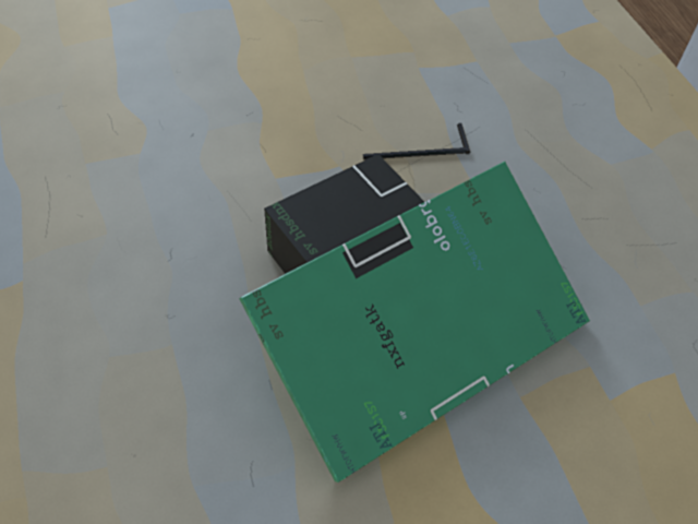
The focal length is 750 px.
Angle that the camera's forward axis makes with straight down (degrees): 37°
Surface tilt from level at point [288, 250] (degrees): 90°
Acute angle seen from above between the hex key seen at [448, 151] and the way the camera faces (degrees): 80°
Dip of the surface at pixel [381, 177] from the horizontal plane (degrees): 0°
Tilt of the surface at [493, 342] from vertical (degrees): 59°
